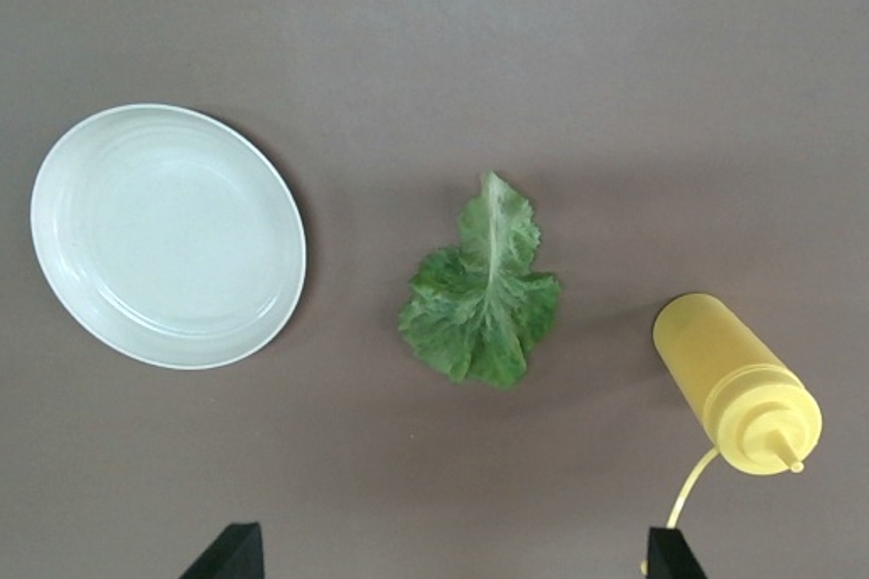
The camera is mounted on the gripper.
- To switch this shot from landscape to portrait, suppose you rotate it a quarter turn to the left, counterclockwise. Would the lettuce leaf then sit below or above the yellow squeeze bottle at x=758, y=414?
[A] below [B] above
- A
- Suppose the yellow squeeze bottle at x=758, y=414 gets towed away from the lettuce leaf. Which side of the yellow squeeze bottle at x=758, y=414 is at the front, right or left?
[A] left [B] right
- B
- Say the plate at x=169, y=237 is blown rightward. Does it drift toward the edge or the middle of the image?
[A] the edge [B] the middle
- B
